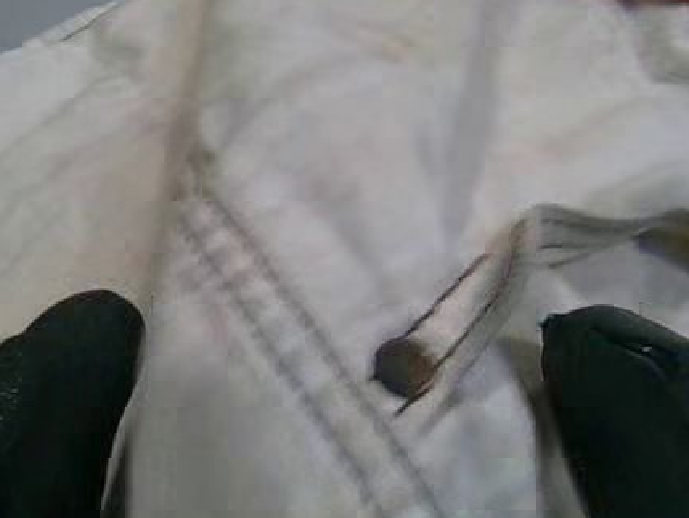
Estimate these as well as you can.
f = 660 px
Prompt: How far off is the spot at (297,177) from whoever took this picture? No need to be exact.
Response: 10 centimetres.

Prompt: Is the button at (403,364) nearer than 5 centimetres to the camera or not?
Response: No.

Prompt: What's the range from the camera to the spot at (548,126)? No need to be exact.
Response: 14 centimetres.

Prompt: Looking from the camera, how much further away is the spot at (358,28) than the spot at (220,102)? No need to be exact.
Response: 3 centimetres.

